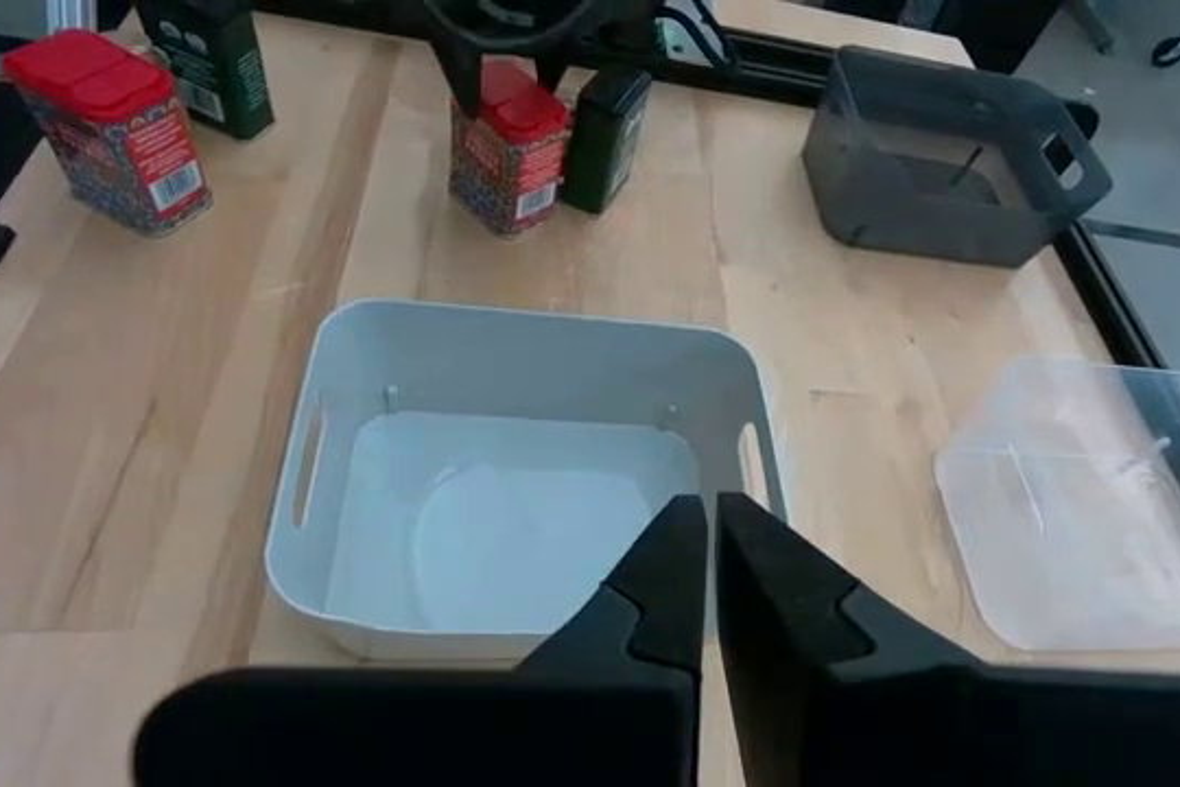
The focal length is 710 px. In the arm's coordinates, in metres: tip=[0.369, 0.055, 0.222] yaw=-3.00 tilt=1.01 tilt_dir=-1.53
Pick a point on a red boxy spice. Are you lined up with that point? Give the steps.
Red boxy spice: at (510, 143)
Where the gripper would land if it went straight down: (579, 771)
Gap right in the picture ≈ -0.061 m
Gap up in the picture ≈ 0.301 m
Picture right, in the arm's axes = (cos(yaw), sin(yaw)) = (cos(-3.00), sin(-3.00)) = (-0.990, -0.141)
Picture up, in the arm's axes = (-sin(yaw), cos(yaw)) = (0.141, -0.990)
Move = gap right * picture right + gap up * picture up = -0.061 * (-0.990, -0.141) + 0.301 * (0.141, -0.990) = (0.103, -0.289) m
Target = tip + move = (0.369, 0.055) + (0.103, -0.289) = (0.472, -0.234) m
Distance to move = sqrt(0.103^2 + (-0.289)^2) = 0.307 m
Lined up (within 0.02 m)? 0.307 >= 0.02, so no
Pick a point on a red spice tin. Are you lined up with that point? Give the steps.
Red spice tin: at (101, 97)
Where the gripper would land if it went straight down: (579, 771)
Gap right in the picture ≈ -0.253 m
Gap up in the picture ≈ 0.265 m
Picture right, in the arm's axes = (cos(yaw), sin(yaw)) = (cos(-3.00), sin(-3.00)) = (-0.990, -0.141)
Picture up, in the arm's axes = (-sin(yaw), cos(yaw)) = (0.141, -0.990)
Move = gap right * picture right + gap up * picture up = -0.253 * (-0.990, -0.141) + 0.265 * (0.141, -0.990) = (0.288, -0.227) m
Target = tip + move = (0.369, 0.055) + (0.288, -0.227) = (0.657, -0.172) m
Distance to move = sqrt(0.288^2 + (-0.227)^2) = 0.367 m
Lined up (within 0.02 m)? 0.367 >= 0.02, so no
